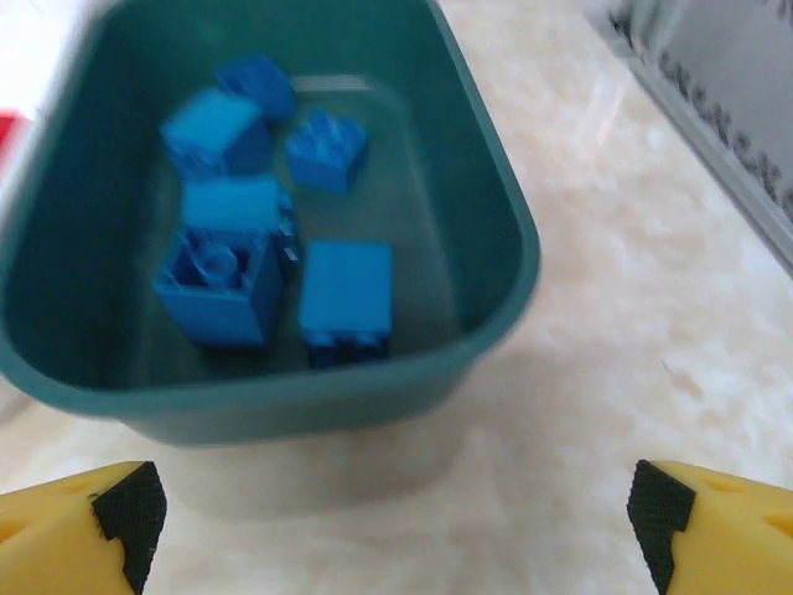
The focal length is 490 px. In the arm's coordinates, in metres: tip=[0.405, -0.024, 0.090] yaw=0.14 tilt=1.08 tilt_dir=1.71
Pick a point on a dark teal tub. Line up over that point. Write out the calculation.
Dark teal tub: pixel (508, 236)
Spot straight below the gripper: (394, 558)
Gap right in the image: about 0.037 m
Gap up in the image: about 0.087 m
Image right, in the arm's axes = (cos(yaw), sin(yaw)) = (cos(0.14), sin(0.14)) = (0.990, 0.140)
Image up, in the arm's axes = (-sin(yaw), cos(yaw)) = (-0.140, 0.990)
Move = gap right * image right + gap up * image up = 0.037 * (0.990, 0.140) + 0.087 * (-0.140, 0.990) = (0.024, 0.091) m
New position = tip + move = (0.405, -0.024) + (0.024, 0.091) = (0.429, 0.067) m
Distance to move = sqrt(0.024^2 + 0.091^2) = 0.094 m
Lined up before the move (within 0.02 m)? 0.094 >= 0.02, so no
